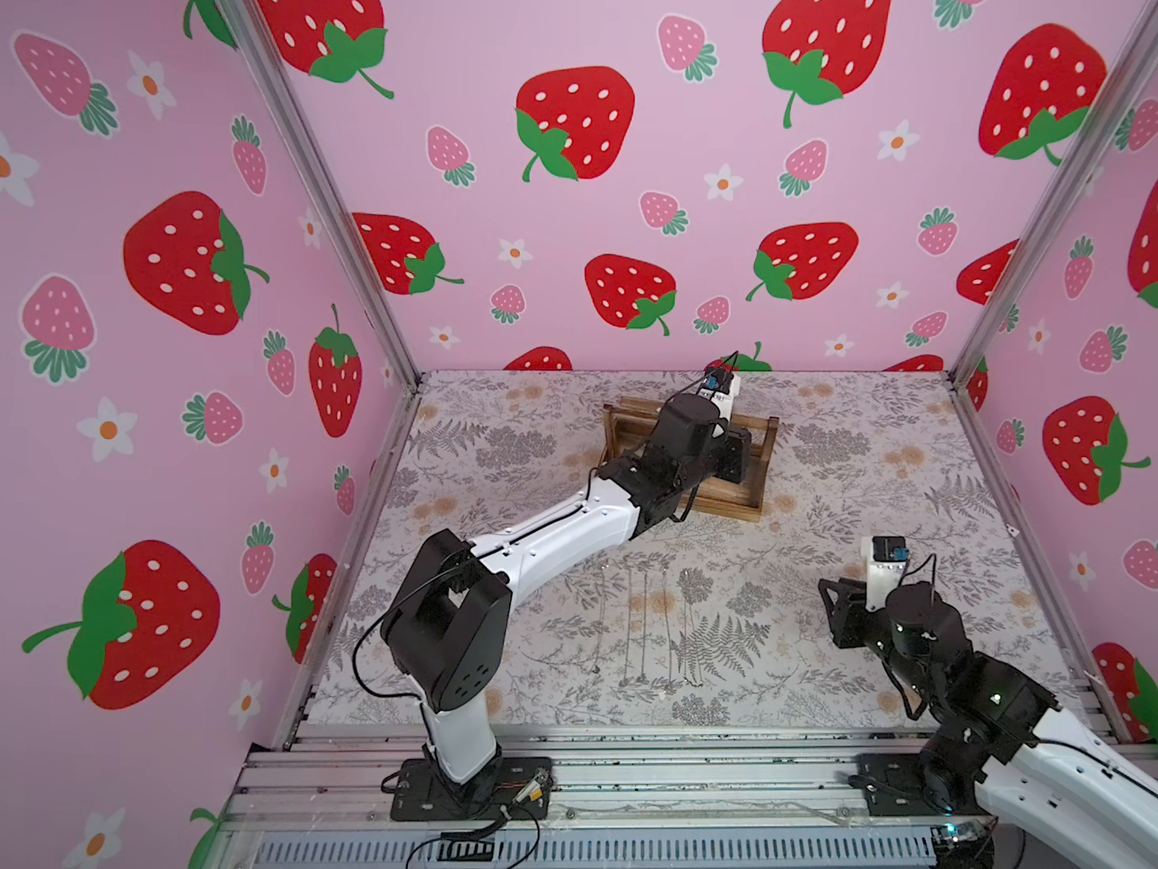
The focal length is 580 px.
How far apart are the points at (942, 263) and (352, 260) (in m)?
1.065
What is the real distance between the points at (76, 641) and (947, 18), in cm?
123.7
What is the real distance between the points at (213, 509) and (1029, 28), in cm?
125.0
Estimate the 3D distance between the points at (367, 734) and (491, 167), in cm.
87.8
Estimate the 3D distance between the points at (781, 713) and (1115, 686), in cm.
51.4
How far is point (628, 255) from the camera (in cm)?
106.4
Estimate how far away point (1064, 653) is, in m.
0.883
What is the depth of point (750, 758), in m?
0.787
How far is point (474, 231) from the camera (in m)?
1.021
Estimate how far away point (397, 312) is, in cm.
113.9
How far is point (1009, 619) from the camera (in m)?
0.905
